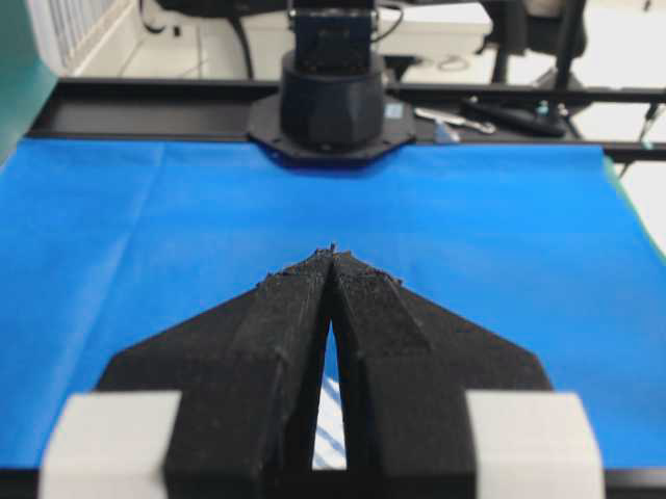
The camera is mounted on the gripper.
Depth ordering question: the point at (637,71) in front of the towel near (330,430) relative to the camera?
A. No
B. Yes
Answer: A
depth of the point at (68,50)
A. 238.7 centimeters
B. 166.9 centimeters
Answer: A
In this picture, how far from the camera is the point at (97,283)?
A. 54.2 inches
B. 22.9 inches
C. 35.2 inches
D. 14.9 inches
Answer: B
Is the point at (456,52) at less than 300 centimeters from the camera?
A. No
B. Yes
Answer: B
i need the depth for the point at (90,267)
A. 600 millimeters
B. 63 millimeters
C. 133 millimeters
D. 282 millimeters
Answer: A
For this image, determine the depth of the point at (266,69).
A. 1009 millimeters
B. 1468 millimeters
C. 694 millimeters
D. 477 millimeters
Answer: B
